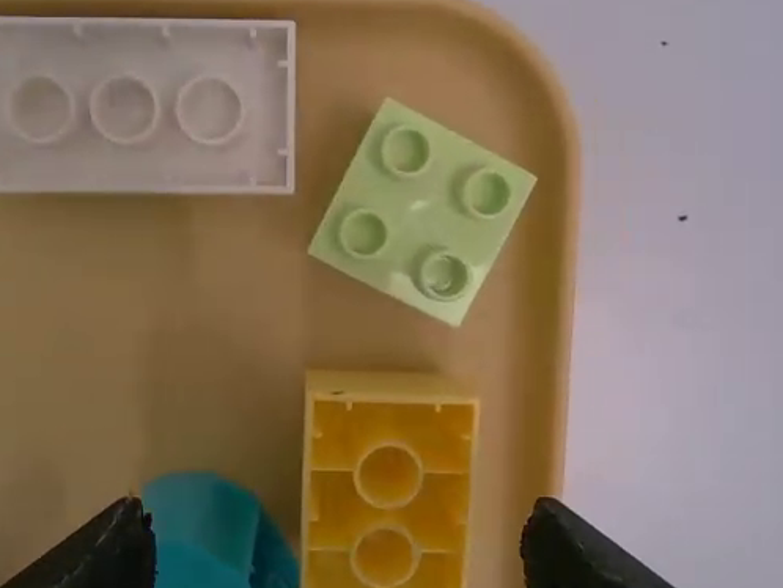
> An instruction says 'move ___ from the pale green block at (x=423, y=211) to reach the white block at (x=113, y=106)' in the camera's view. Which word would make it wrong, left or right?
(A) left (B) right
B
> Measuring distance in pixels from the image's bottom edge, which of the pale green block at (x=423, y=211) or the white block at (x=113, y=106) is closer?
(A) the pale green block (B) the white block
A
> If the image is turned a quarter turn counterclockwise, does the yellow block at (x=389, y=436) end up higher or lower than the white block at (x=113, y=106)?
(A) lower (B) higher
B
> After a quarter turn clockwise of the image, which of the pale green block at (x=423, y=211) or the white block at (x=113, y=106) lies closer to the left edge?
(A) the pale green block (B) the white block
A
